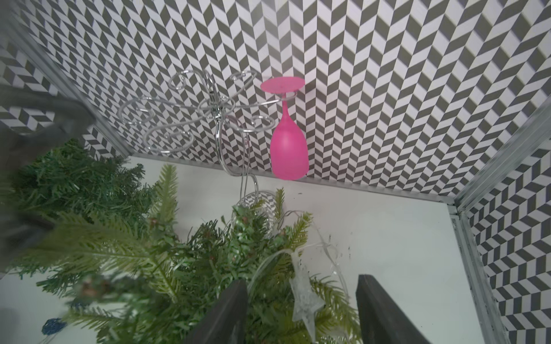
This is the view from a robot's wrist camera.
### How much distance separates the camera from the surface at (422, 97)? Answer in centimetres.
I'd say 36.9 centimetres.

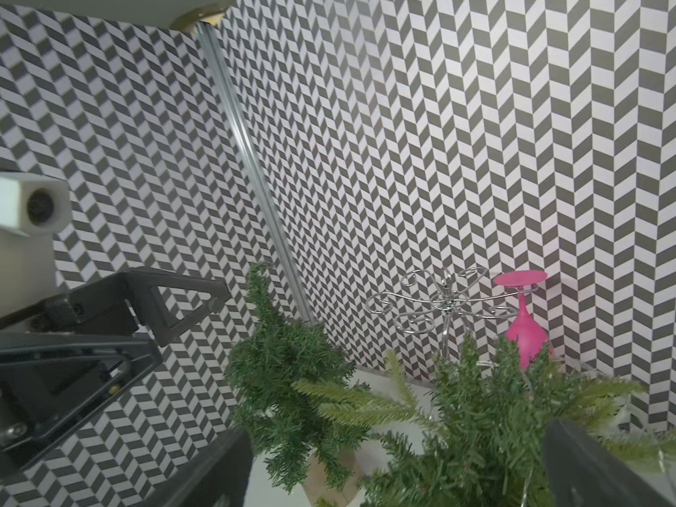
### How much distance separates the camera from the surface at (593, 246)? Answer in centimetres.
I'd say 40.5 centimetres.

